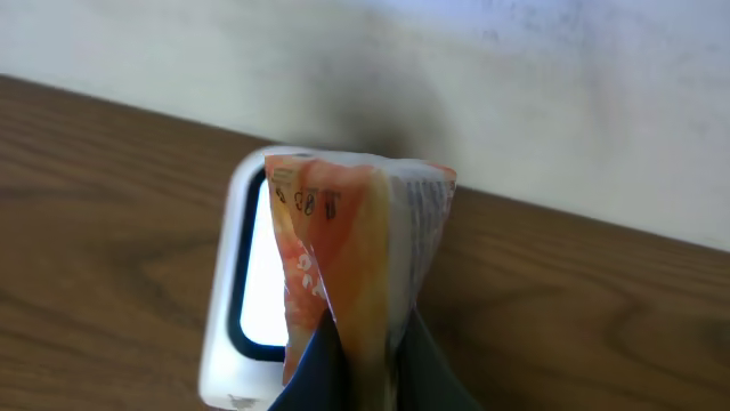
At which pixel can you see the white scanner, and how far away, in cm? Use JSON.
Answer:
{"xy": [229, 308], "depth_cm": 15.2}

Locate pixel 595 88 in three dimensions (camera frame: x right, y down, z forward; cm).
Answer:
(11.8, -5.8, 18.4)

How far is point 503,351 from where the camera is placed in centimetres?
25.0

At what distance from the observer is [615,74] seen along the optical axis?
17.5 centimetres

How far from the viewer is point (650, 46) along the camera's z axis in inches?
6.32

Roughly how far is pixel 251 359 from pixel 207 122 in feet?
0.56

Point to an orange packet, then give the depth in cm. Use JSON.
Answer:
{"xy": [355, 230], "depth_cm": 6.5}

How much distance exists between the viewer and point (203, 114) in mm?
245

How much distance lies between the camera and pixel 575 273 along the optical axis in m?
0.29

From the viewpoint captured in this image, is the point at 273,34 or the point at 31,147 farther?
the point at 31,147

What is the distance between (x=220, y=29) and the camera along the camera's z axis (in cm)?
18.1

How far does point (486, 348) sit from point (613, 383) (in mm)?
100

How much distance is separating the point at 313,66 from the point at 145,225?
140mm

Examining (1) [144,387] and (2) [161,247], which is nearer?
(1) [144,387]

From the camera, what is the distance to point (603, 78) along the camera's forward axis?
0.18m

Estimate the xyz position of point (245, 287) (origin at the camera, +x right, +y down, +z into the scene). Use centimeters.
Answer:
(-4.8, 3.5, 15.4)

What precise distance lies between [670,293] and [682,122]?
18.3cm

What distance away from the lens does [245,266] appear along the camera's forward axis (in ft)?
0.51

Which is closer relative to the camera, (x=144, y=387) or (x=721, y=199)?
(x=144, y=387)
